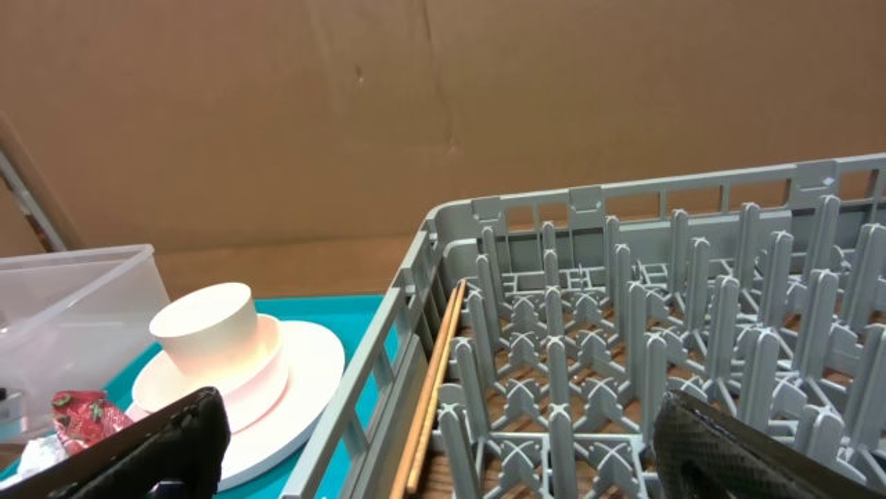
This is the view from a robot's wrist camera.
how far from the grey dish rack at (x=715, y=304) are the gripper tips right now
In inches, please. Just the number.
10.2

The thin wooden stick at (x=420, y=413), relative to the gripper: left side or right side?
left

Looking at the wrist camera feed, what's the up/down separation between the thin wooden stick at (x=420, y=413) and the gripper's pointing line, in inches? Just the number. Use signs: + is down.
6.4

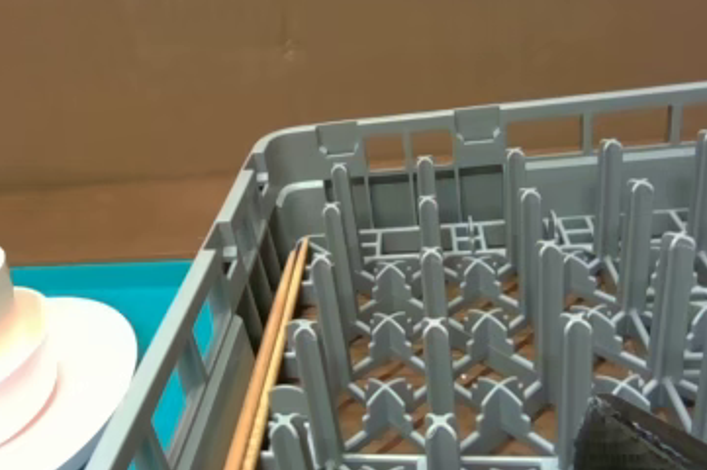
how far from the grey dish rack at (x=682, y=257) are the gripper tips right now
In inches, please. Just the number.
9.9

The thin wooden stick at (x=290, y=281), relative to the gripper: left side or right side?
right

